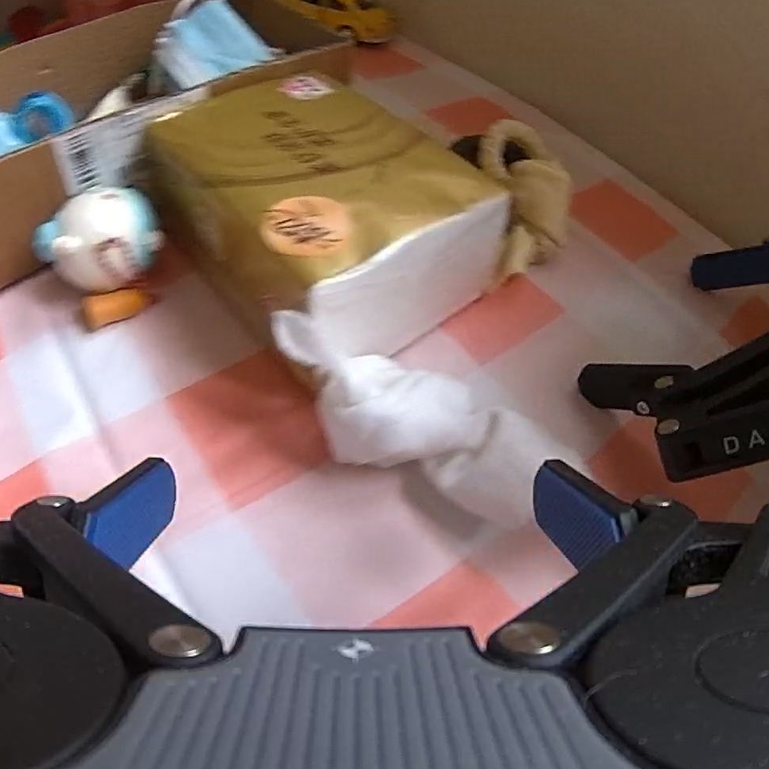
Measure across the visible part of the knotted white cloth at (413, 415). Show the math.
Real span: about 3.4 cm
Edge pixels: (391, 467), (433, 371)
Span in pixels = sqrt((433 - 391)^2 + (467 - 371)^2) = 105 px
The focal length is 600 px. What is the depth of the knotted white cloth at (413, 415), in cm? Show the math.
Distance from the camera = focal length * real span / span in pixels = 600 * 3.4 / 105 = 19.4 cm
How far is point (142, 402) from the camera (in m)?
0.219
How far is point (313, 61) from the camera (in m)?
0.285
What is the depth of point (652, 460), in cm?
20.8
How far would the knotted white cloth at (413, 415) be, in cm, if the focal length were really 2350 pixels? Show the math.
Distance from the camera = focal length * real span / span in pixels = 2350 * 3.4 / 105 = 76.1 cm
